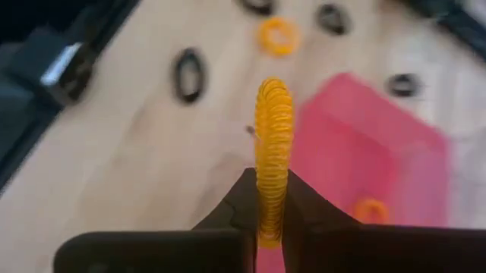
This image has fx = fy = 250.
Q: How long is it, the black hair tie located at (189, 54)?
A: 63 mm
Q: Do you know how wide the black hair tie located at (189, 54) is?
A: 33 mm
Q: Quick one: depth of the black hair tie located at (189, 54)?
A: 270 mm
